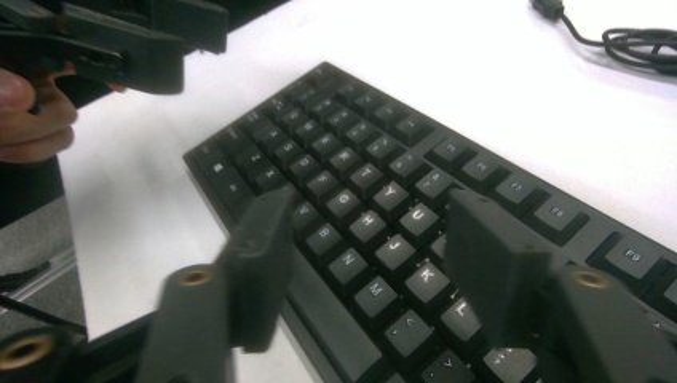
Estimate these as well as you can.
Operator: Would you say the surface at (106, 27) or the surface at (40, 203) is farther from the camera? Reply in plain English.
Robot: Of the surface at (106, 27) and the surface at (40, 203), the one farther from the camera is the surface at (40, 203).
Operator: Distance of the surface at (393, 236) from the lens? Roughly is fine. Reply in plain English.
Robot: In this image, the depth of the surface at (393, 236) is roughly 0.15 m.
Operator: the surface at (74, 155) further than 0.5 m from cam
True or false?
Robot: False.
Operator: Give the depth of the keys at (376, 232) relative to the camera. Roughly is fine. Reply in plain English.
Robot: As far as I can tell, the keys at (376, 232) are 0.16 m from the camera.
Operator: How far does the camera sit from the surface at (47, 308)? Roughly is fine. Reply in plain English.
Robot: The depth of the surface at (47, 308) is 1.03 m.
